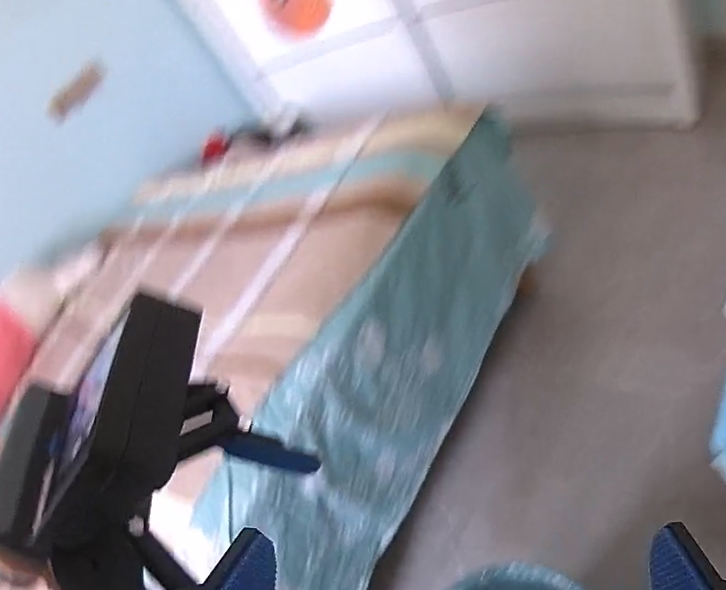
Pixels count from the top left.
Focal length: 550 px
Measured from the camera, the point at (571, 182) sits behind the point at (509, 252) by 35 centimeters.
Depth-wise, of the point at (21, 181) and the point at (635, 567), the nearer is the point at (635, 567).
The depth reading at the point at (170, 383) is 17 centimeters.
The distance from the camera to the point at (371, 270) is 86 centimeters.
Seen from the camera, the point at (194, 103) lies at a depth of 219 centimeters.
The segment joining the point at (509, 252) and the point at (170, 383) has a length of 102 centimeters.
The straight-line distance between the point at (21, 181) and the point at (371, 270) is 158 centimeters.
